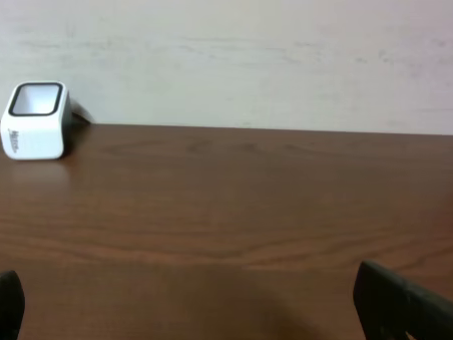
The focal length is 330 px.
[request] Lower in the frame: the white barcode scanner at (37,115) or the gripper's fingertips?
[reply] In the frame, the gripper's fingertips appear lower than the white barcode scanner at (37,115).
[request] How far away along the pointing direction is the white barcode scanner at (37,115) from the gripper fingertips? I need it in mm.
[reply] The white barcode scanner at (37,115) is 392 mm ahead.
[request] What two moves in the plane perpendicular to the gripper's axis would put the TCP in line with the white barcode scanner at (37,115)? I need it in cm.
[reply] The alignment correction needed for the white barcode scanner at (37,115) in the gripper's frame is 21.3 cm to the left and 4.0 cm down.
